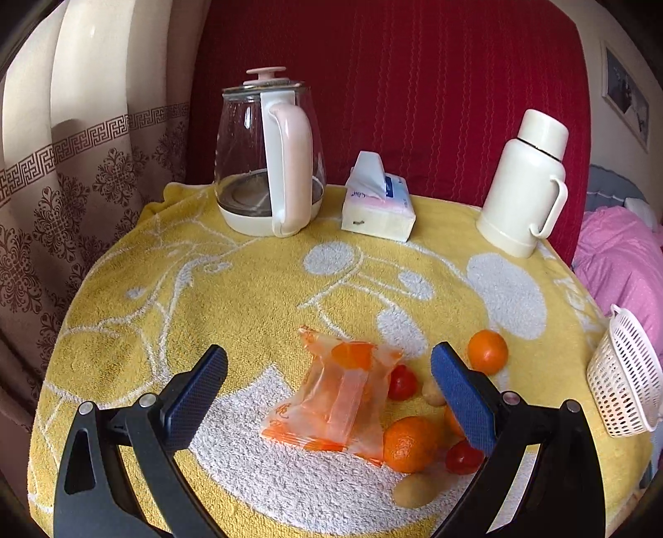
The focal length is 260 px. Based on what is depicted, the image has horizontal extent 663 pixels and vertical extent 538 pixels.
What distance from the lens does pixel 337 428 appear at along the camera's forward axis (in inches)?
4.84

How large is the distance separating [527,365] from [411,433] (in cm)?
17.1

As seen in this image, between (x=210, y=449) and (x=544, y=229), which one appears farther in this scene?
(x=544, y=229)

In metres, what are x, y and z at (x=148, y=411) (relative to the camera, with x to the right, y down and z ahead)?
(-0.056, 0.043, 0.056)

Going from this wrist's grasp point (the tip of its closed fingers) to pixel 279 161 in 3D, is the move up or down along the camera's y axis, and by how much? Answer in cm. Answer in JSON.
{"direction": "up", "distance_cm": 14.4}

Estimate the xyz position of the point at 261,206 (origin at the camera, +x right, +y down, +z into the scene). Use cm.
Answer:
(-7.8, -7.7, 28.3)

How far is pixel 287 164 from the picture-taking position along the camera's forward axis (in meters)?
0.208

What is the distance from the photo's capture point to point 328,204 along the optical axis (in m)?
0.377

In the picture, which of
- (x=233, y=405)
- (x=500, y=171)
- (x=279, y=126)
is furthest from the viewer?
(x=500, y=171)

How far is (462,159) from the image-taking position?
736mm

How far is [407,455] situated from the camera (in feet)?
0.374

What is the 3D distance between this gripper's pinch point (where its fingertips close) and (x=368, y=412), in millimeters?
53

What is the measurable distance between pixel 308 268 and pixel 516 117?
3.324 ft

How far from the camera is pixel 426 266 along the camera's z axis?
28.6 cm

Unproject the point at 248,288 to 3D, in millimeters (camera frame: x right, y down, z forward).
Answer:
(-77, 15, 237)

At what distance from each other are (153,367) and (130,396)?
33 millimetres

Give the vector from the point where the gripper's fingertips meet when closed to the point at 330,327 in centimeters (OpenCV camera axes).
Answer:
(0.1, 1.2, 8.6)

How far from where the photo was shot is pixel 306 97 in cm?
25.4

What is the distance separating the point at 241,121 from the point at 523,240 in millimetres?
439

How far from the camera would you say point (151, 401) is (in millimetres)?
61

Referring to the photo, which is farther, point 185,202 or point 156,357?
point 185,202

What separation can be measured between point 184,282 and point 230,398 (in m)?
0.125

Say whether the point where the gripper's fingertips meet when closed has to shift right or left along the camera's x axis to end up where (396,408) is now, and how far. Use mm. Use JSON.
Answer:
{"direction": "right", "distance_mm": 50}

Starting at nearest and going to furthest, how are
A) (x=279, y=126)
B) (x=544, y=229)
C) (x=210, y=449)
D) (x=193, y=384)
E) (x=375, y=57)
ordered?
1. (x=193, y=384)
2. (x=210, y=449)
3. (x=279, y=126)
4. (x=544, y=229)
5. (x=375, y=57)

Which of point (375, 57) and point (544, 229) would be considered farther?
point (375, 57)

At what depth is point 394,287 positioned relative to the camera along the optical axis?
9.87 inches

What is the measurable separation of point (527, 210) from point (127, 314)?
1.749 ft
